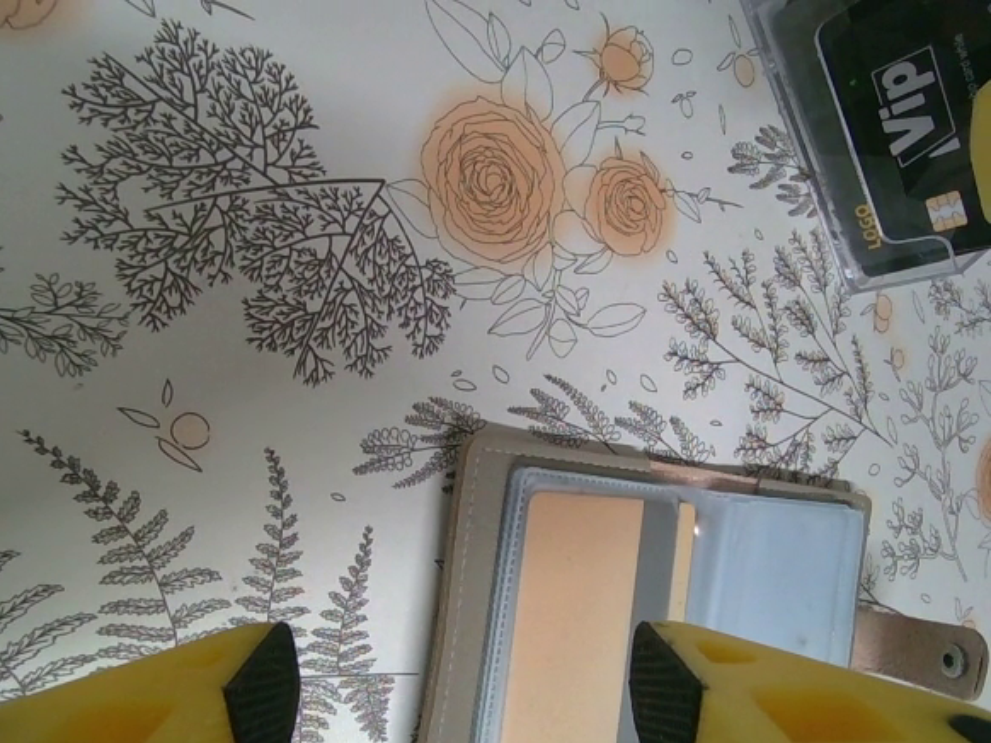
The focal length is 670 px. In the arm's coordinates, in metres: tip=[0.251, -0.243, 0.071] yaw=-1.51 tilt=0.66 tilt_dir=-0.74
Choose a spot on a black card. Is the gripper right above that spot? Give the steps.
Black card: at (906, 120)
Where the gripper would land: (334, 567)
Gap right in the image ≈ 0.165 m
Gap up in the image ≈ 0.116 m
Image right, in the arm's axes = (cos(yaw), sin(yaw)) = (cos(-1.51), sin(-1.51)) = (0.061, -0.998)
Image up, in the arm's axes = (-sin(yaw), cos(yaw)) = (0.998, 0.061)
Move = gap right × image right + gap up × image up = 0.165 × (0.061, -0.998) + 0.116 × (0.998, 0.061) = (0.126, -0.158) m
Goal = tip + move = (0.251, -0.243) + (0.126, -0.158) = (0.377, -0.401) m
Length of the move = √(0.126² + (-0.158)²) = 0.202 m
Lined up (within 0.02 m)? 0.202 ≥ 0.02, so no
